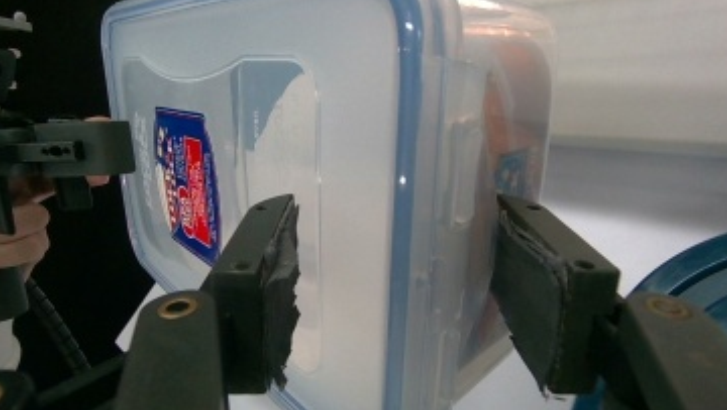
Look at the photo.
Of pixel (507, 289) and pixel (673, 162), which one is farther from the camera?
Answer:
pixel (673, 162)
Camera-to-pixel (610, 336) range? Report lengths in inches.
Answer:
2.8
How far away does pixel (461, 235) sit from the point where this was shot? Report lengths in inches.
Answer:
3.5
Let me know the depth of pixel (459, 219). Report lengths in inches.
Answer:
3.4
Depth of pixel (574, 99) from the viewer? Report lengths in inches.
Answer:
11.6
